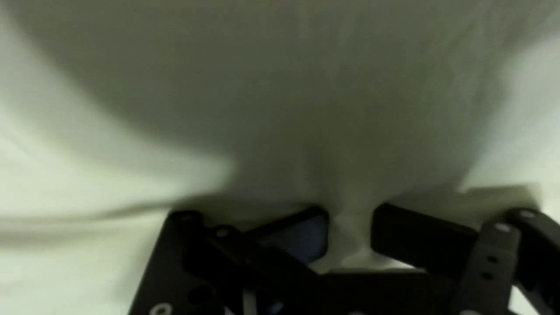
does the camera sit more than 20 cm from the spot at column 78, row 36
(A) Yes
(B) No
B
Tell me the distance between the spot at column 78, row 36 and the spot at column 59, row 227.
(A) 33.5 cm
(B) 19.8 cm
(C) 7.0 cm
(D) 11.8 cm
C
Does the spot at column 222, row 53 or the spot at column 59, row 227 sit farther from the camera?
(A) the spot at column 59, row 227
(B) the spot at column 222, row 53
A
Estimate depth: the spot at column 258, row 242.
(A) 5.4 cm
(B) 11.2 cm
B
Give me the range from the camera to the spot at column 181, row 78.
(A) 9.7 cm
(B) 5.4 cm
A
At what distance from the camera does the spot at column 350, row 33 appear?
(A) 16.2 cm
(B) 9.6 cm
B
